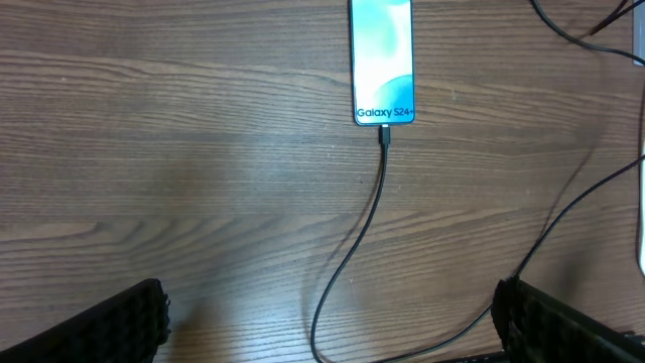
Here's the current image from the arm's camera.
the spot at x=124, y=325 depth: 75 millimetres.
depth of the spot at x=21, y=44: 299 millimetres.
the spot at x=592, y=122 or the spot at x=165, y=139 farther away: The spot at x=592, y=122.
the spot at x=264, y=182 range from camera: 363 millimetres.
the spot at x=348, y=115 → the spot at x=264, y=182 length: 122 millimetres.
the spot at x=348, y=115 depth (from camera): 380 millimetres.
